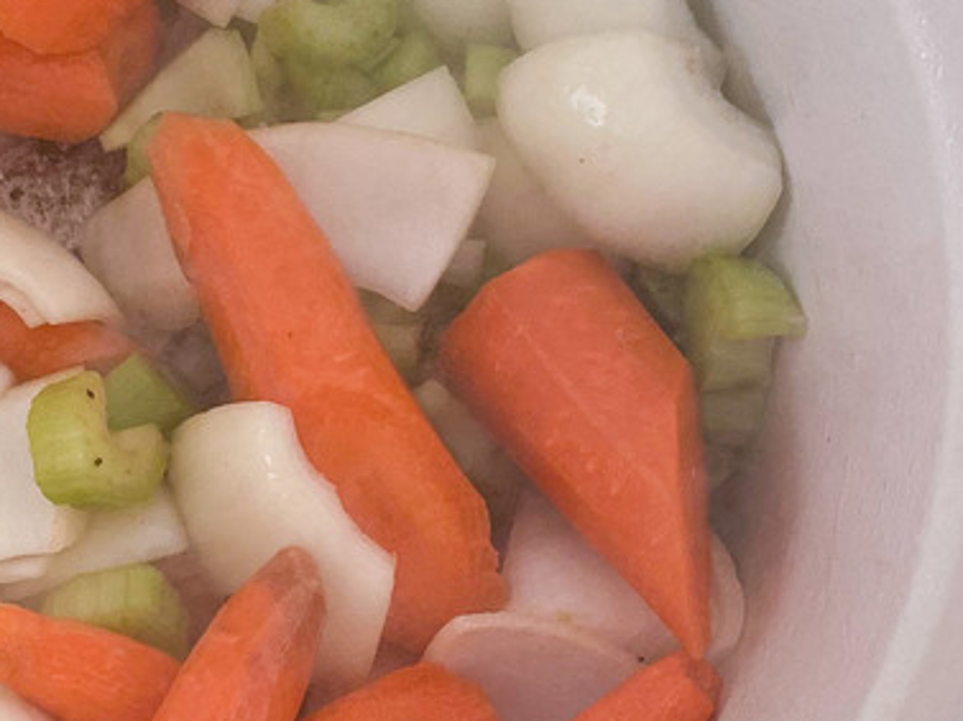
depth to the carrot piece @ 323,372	354mm
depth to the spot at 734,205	358mm
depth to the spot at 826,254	352mm
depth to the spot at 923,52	323mm
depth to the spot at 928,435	324mm
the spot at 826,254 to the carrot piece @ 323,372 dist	77mm
